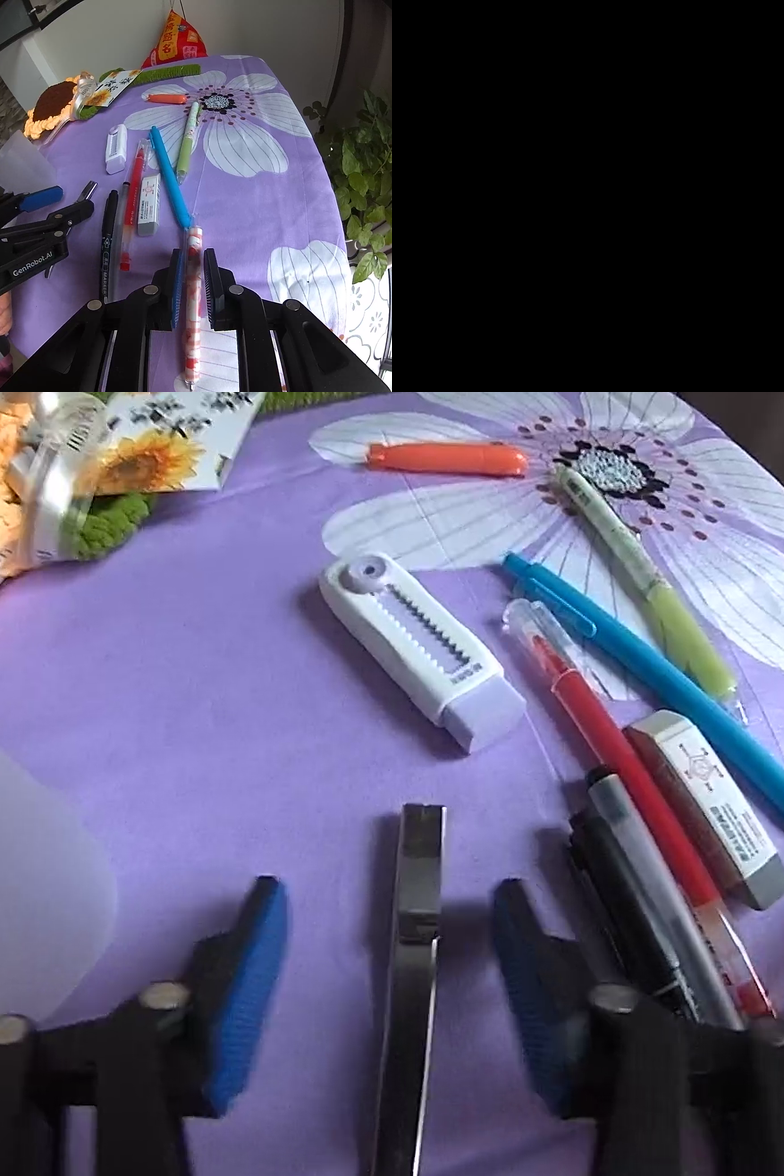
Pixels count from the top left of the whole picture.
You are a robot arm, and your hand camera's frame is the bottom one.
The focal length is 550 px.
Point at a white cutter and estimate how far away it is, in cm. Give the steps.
Position in the image: (421, 650)
Opposite edges: (388, 676), (454, 617)
Span in the image = √((454 - 388)² + (676 - 617)²) = 89 px
True span ≈ 2.6 cm
Distance = focal length × true span / span in the image = 550 × 2.6 / 89 = 16.1 cm
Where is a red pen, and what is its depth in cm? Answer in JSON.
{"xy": [627, 761], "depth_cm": 13.9}
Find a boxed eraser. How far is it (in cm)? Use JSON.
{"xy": [707, 811], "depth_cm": 12.7}
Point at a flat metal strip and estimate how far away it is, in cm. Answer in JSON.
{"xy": [407, 1020], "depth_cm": 11.2}
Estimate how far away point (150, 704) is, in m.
0.163
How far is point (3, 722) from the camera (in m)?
0.163
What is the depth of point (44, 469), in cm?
16.2
